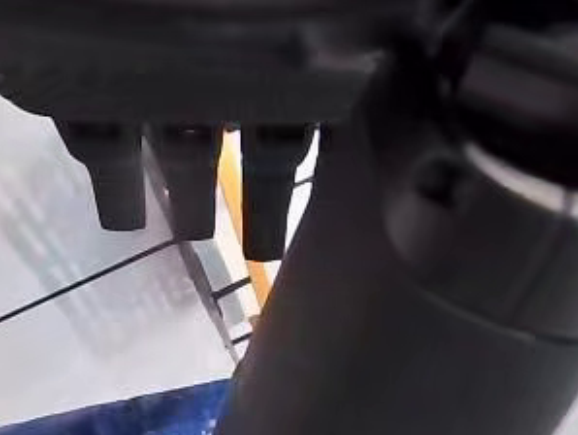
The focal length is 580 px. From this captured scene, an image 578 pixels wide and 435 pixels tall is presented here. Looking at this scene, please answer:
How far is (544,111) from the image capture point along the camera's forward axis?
2.01 inches

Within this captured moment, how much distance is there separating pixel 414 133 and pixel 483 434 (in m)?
0.031

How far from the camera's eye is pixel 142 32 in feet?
0.162

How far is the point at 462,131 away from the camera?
0.052 metres

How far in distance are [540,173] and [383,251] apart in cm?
1.4

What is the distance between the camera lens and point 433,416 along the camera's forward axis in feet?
0.190

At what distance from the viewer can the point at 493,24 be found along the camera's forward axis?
5.0 cm

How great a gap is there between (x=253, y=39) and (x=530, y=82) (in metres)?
0.022

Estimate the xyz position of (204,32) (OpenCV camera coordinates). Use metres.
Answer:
(-0.007, -0.014, 0.049)

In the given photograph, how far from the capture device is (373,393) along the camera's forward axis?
0.059m

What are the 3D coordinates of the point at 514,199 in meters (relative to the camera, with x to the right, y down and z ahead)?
(0.019, -0.001, 0.050)

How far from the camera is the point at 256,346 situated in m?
0.072

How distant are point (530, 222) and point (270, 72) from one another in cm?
2.6

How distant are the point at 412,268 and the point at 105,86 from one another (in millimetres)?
33

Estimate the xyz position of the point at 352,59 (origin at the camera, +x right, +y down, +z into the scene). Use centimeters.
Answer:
(0.5, -1.3, 5.3)

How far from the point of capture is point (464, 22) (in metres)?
0.050

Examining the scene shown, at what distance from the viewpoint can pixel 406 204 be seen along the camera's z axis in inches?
2.12
